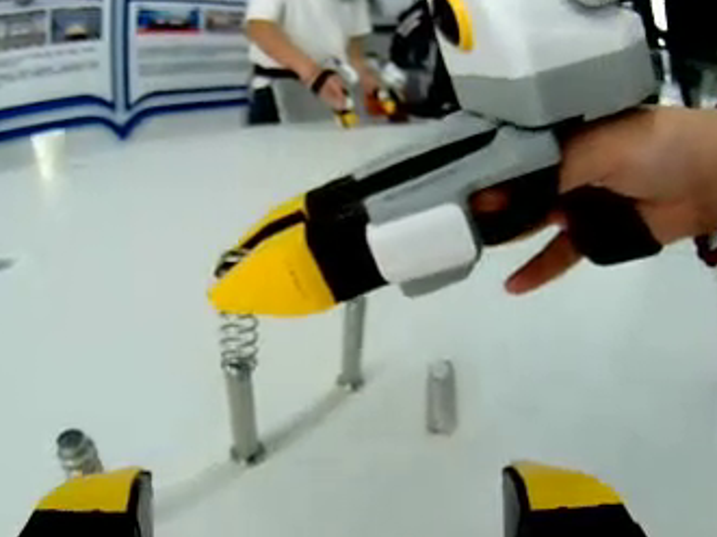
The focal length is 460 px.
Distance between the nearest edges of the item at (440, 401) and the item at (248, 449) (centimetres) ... 8.8 cm
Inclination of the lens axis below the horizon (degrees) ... 25°
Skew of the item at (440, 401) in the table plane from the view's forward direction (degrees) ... 4°
